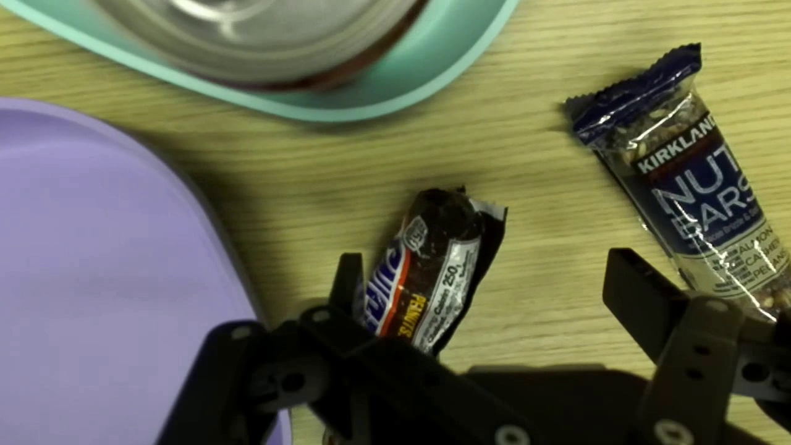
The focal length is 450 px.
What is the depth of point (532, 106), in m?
0.17
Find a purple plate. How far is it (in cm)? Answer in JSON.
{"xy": [104, 266], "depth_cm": 17.2}
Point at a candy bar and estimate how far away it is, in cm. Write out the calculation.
Position in the image: (426, 266)
Edge pixels: (388, 244), (475, 289)
Span in the image = sqrt((475 - 388)**2 + (289 - 244)**2) = 98 px
Physical span ~ 3.4 cm
Distance = focal length * physical span / span in the image = 450 * 3.4 / 98 = 15.6 cm
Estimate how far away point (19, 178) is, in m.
0.16
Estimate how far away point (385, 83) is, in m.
0.15
